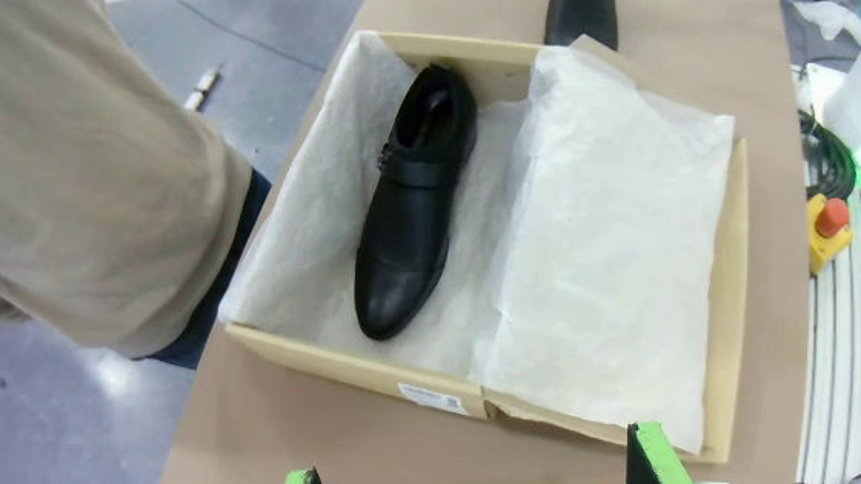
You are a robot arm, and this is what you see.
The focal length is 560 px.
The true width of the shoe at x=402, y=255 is 75 mm.
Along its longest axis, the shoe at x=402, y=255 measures 272 mm.
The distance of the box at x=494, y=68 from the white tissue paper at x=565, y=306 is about 269 mm.
